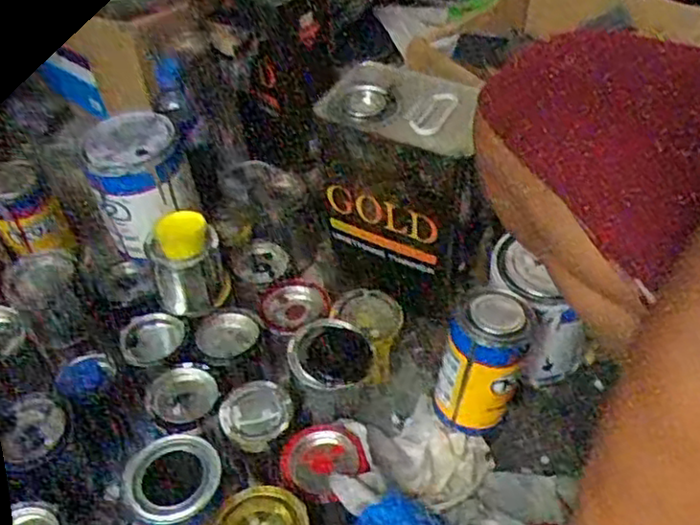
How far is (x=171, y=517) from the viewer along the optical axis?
526mm

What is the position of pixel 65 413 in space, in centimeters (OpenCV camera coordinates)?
(-25.4, 13.5, 64.1)

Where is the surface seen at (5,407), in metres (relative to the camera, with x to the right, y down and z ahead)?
(-0.304, 0.128, 0.634)

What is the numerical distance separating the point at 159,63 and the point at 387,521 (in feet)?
2.15

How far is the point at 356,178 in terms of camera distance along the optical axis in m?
0.71

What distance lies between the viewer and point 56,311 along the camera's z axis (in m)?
0.71

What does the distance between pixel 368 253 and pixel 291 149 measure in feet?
0.98

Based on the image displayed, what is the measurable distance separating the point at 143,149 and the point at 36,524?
0.35 metres

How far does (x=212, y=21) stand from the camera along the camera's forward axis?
877 millimetres

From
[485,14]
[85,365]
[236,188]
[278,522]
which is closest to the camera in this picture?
[278,522]

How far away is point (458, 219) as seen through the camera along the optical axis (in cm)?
68.6

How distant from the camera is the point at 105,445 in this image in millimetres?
641

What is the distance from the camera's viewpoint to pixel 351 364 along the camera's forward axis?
2.293 feet

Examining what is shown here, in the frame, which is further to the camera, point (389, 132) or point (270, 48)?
point (270, 48)

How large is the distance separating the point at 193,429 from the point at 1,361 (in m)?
0.20

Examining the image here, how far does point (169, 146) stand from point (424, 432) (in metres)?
0.38

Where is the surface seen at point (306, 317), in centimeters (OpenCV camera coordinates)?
(-4.5, 5.6, 73.5)

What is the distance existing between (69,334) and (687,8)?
0.84 metres

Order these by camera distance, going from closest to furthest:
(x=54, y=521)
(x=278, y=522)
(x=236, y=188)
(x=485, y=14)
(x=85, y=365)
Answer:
(x=278, y=522), (x=54, y=521), (x=85, y=365), (x=236, y=188), (x=485, y=14)

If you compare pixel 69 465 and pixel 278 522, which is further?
pixel 69 465

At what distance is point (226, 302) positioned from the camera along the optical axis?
2.458ft

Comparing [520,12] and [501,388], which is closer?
[501,388]

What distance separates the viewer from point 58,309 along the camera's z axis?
71.6 cm
